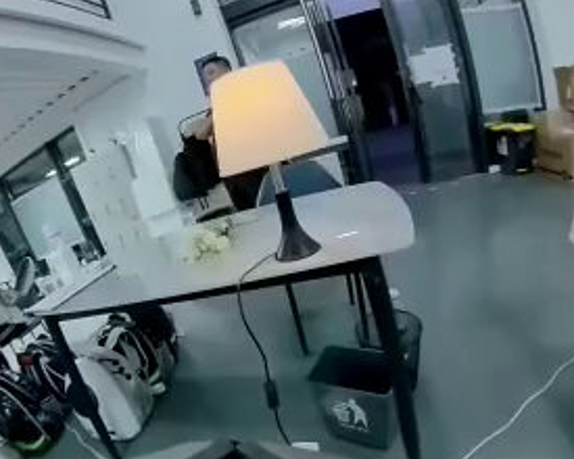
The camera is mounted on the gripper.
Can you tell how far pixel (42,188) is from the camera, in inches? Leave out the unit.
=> 168.3
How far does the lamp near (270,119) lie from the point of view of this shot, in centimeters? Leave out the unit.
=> 51.9
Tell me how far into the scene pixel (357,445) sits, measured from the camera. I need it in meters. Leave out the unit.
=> 0.894
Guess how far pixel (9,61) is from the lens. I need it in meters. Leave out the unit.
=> 1.849
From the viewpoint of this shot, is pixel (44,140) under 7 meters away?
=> yes
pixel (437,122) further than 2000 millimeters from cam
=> yes
